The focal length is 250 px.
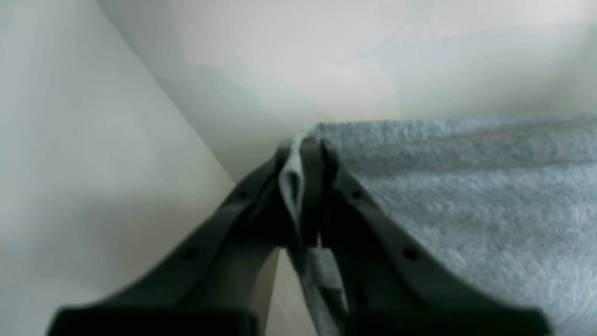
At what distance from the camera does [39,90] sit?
41.9cm

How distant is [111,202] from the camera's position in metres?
0.487

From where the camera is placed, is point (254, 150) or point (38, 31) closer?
point (38, 31)

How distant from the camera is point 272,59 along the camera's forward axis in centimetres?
56.3

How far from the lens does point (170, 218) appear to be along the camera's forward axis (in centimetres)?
59.5

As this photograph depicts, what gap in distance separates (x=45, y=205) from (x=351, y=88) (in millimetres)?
605

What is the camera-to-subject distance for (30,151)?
390 mm

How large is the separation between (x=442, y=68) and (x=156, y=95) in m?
0.667

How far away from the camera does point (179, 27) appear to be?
21.30 inches

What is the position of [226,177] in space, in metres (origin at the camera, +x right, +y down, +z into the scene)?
(-0.240, 0.022, 0.796)

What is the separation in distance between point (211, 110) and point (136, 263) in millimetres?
391

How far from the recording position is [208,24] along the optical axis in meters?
0.531

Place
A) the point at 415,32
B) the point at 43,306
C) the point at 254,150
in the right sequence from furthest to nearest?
1. the point at 254,150
2. the point at 415,32
3. the point at 43,306

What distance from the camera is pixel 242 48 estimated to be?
553mm

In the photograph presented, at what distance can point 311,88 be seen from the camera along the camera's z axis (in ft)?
1.948

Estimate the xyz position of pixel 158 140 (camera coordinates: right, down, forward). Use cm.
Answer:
(-34.4, -7.1, 60.1)

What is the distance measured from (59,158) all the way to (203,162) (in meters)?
0.322

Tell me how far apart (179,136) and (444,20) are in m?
0.651

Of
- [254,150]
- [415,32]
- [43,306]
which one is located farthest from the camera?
[254,150]

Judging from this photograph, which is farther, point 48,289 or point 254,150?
point 254,150

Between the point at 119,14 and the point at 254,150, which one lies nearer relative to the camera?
the point at 119,14

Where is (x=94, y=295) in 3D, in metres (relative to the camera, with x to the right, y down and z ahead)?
(-0.368, 0.221, 0.440)

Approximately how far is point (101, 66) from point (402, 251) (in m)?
0.680
